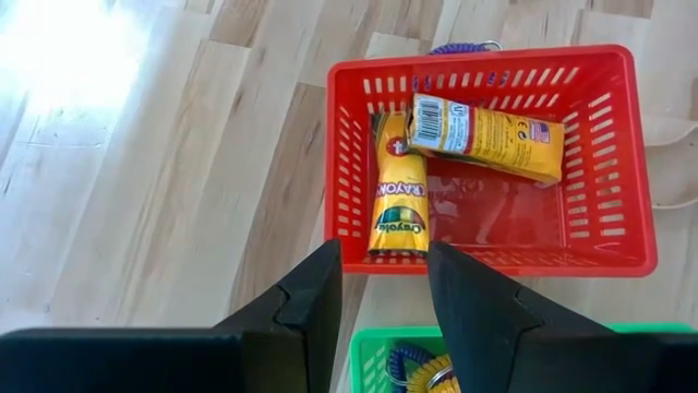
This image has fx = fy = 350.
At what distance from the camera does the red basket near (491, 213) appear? 22.1 cm
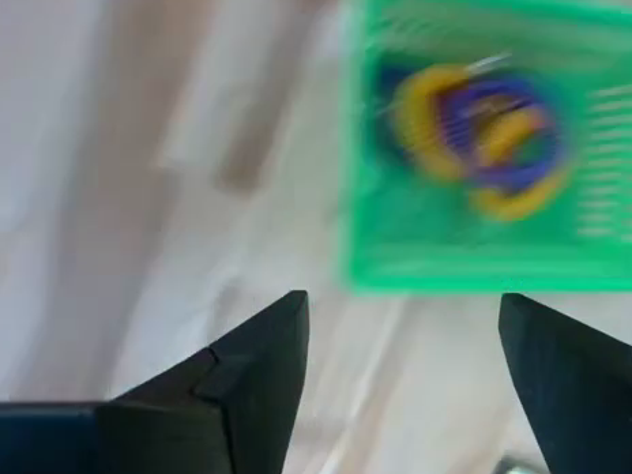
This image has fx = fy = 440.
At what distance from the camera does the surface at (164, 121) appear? 19.8 cm
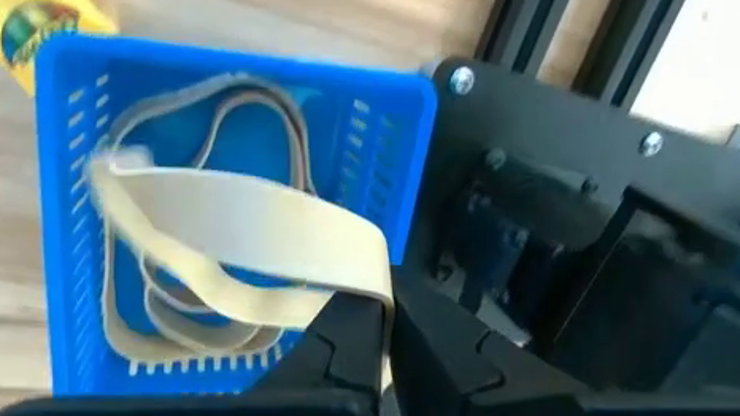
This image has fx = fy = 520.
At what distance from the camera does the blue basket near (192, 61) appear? 13.7 cm
